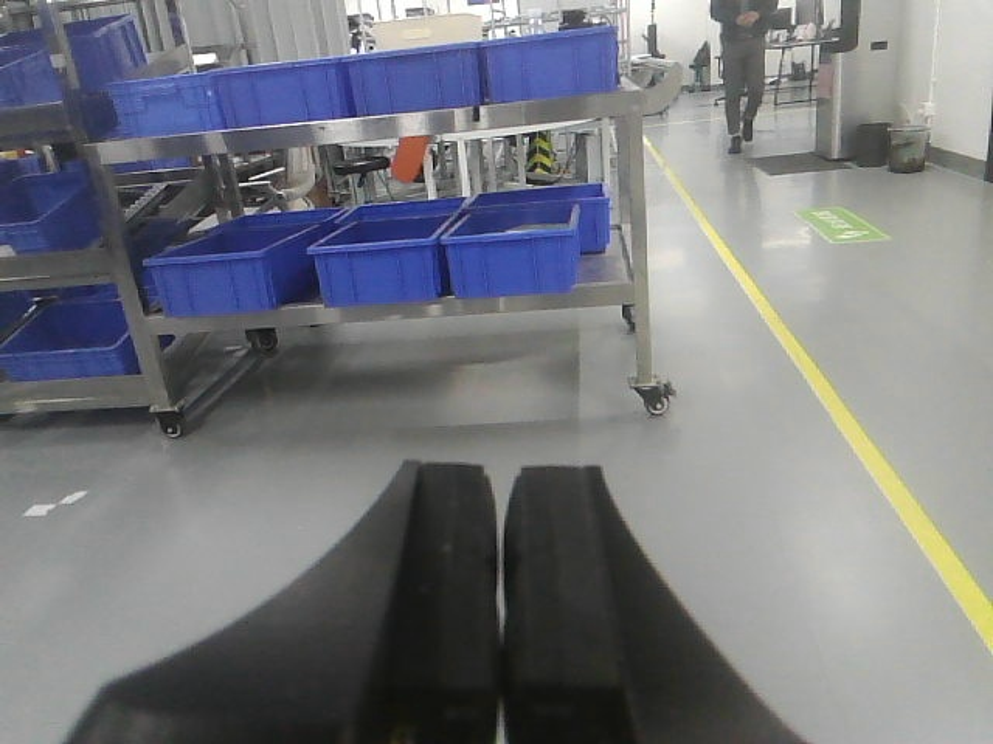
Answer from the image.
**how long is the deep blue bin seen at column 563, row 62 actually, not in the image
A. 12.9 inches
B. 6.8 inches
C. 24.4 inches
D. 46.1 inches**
A. 12.9 inches

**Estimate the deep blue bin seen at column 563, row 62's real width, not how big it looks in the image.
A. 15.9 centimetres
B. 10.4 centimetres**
A. 15.9 centimetres

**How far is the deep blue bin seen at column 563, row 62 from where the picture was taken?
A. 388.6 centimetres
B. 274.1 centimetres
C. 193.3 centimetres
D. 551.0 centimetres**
C. 193.3 centimetres

